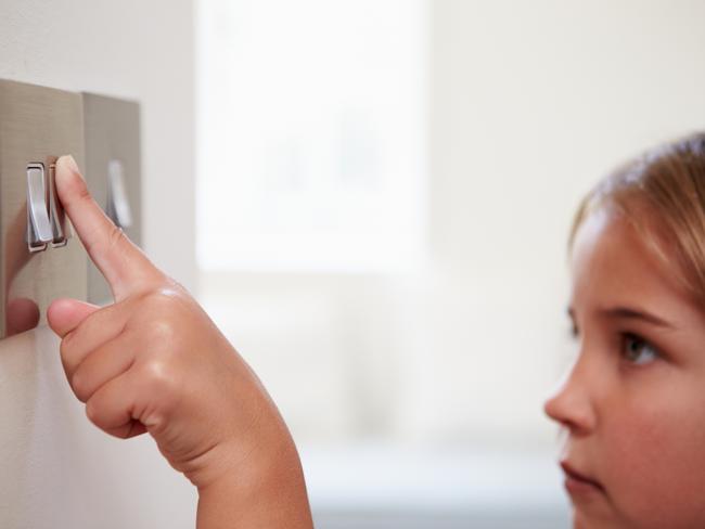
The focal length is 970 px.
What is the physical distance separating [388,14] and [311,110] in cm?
47

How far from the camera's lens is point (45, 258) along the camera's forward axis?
1.44 feet

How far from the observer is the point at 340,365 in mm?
3650

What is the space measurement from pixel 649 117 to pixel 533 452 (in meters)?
1.37

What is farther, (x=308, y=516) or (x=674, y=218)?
(x=674, y=218)

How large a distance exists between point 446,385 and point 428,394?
74mm

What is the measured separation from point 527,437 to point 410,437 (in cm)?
43

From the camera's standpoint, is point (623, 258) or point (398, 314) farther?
point (398, 314)

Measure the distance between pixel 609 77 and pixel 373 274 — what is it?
116 centimetres

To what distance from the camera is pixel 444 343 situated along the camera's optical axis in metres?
3.70

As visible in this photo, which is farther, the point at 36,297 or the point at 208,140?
the point at 208,140

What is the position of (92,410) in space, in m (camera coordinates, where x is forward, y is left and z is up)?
(0.41, 0.11, -0.06)

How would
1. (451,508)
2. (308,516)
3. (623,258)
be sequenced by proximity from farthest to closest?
(451,508)
(623,258)
(308,516)

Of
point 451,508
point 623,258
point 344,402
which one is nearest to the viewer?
point 623,258

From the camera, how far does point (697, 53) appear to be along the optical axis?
3641 mm

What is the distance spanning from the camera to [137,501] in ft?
1.96

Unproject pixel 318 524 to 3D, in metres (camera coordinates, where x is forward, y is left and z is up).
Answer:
(2.71, 0.10, -0.72)

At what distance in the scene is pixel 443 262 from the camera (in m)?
3.74

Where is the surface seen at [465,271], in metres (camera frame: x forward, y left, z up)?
(3.71, -0.43, -0.03)

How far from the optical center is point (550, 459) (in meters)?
3.09

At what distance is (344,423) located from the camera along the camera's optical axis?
3.63 meters

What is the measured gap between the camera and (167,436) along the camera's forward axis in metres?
0.44

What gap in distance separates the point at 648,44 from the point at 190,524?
3.33 metres
